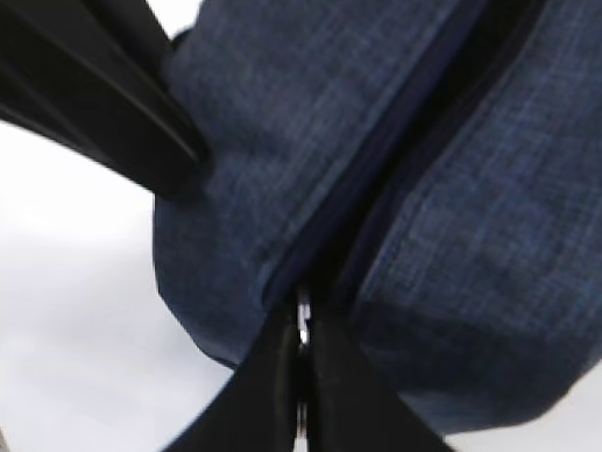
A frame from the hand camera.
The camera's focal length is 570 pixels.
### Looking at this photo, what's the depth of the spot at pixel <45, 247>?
approx. 13.8 in

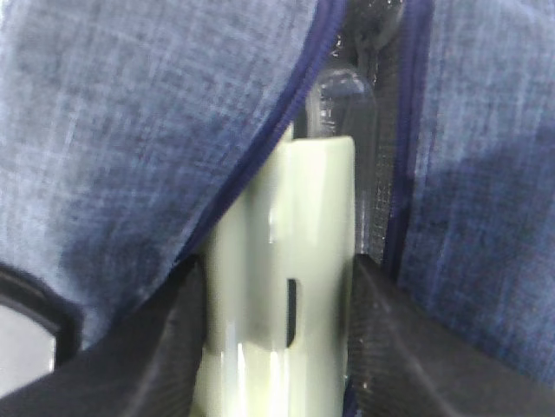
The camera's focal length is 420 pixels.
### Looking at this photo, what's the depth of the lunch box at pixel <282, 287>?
approx. 4.1 in

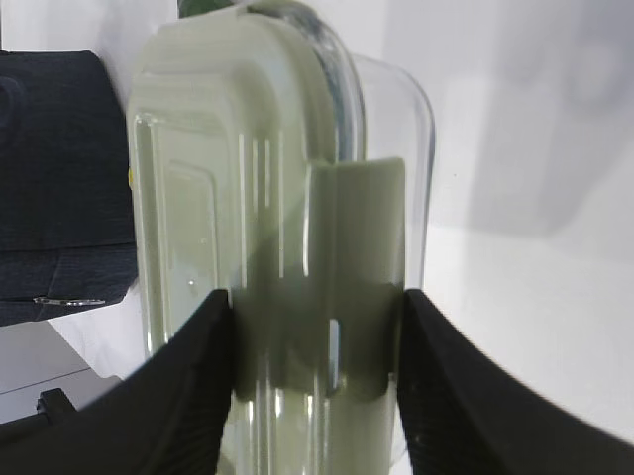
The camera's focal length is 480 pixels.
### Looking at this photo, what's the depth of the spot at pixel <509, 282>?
approx. 8.3 in

